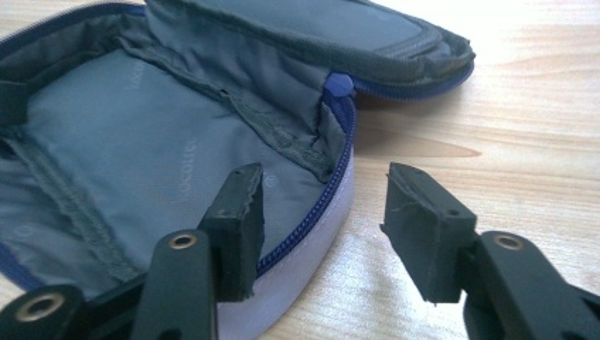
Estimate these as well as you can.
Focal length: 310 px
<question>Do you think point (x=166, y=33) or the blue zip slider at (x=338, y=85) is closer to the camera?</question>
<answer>the blue zip slider at (x=338, y=85)</answer>
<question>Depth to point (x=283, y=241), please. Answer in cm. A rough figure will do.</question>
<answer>9 cm</answer>
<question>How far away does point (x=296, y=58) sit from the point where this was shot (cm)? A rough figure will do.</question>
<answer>14 cm</answer>
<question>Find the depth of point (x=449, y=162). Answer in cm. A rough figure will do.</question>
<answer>15 cm</answer>
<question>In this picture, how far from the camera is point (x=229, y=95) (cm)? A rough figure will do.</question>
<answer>17 cm</answer>
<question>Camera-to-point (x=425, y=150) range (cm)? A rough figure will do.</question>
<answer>15 cm</answer>
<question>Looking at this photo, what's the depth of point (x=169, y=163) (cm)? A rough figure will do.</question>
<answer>16 cm</answer>
